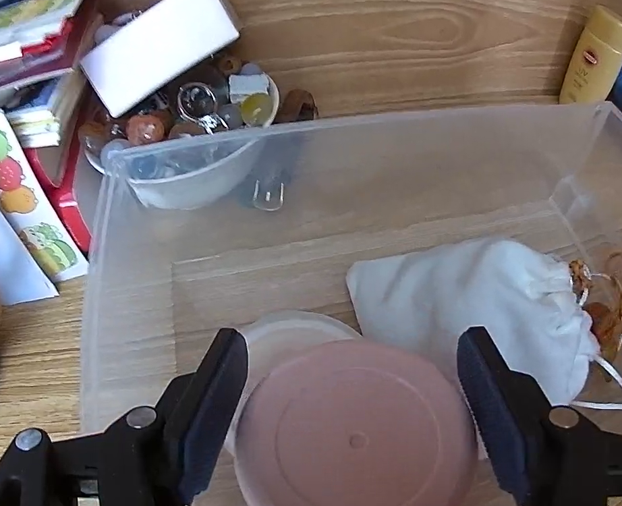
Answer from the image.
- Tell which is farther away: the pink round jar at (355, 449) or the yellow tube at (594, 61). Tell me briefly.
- It would be the yellow tube.
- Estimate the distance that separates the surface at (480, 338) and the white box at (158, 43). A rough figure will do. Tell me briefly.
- The distance is about 17 cm.
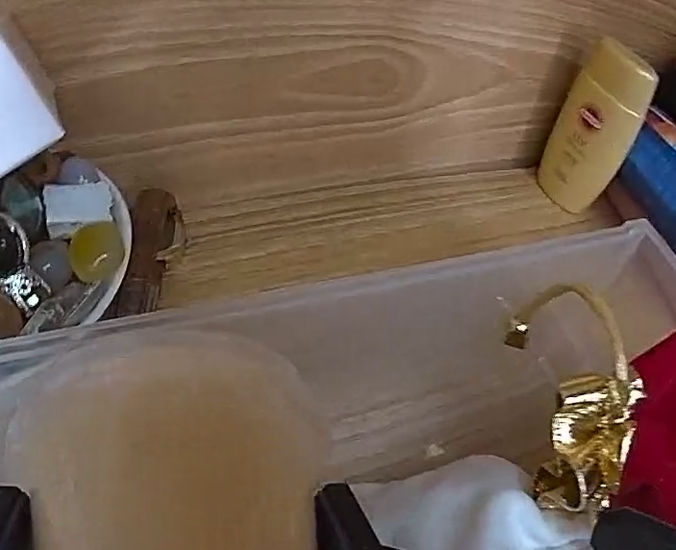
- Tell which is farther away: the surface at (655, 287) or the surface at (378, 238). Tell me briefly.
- It would be the surface at (378, 238).
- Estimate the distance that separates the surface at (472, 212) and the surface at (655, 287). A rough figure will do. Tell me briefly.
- The distance is about 12 cm.
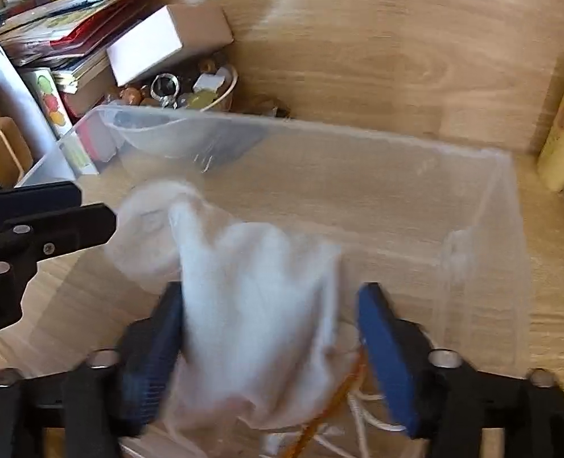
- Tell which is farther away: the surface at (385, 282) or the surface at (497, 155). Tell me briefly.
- It would be the surface at (385, 282).
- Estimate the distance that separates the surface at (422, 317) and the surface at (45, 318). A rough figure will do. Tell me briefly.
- The distance is about 23 cm.
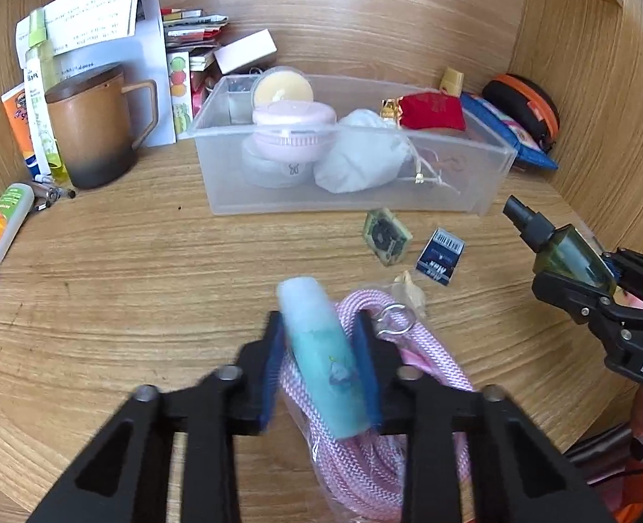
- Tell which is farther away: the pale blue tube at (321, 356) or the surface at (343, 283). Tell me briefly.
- It would be the surface at (343, 283).
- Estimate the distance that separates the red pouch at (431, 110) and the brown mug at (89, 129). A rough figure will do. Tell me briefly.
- The distance is about 32 cm.
